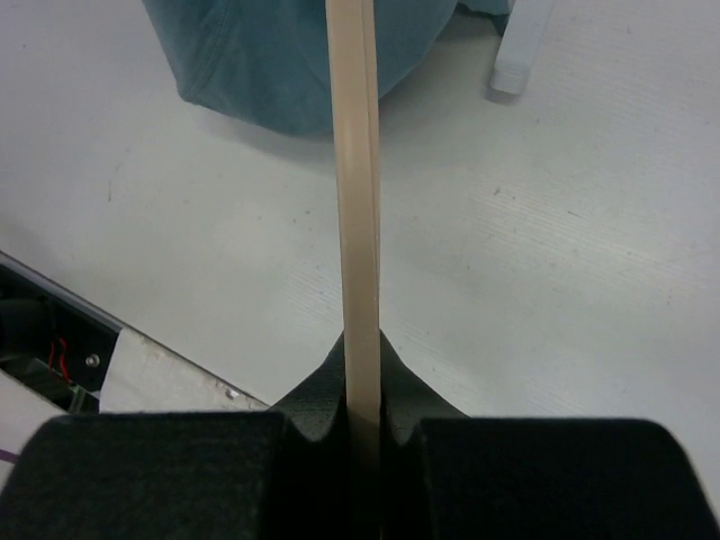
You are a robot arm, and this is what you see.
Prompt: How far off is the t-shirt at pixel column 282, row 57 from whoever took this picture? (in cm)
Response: 32 cm

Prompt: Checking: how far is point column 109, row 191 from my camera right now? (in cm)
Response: 48 cm

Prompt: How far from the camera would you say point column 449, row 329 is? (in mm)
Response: 386 mm

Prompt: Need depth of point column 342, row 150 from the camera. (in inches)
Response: 3 in

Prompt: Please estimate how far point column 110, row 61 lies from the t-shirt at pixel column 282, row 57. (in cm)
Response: 28 cm

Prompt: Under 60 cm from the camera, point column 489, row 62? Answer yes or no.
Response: yes

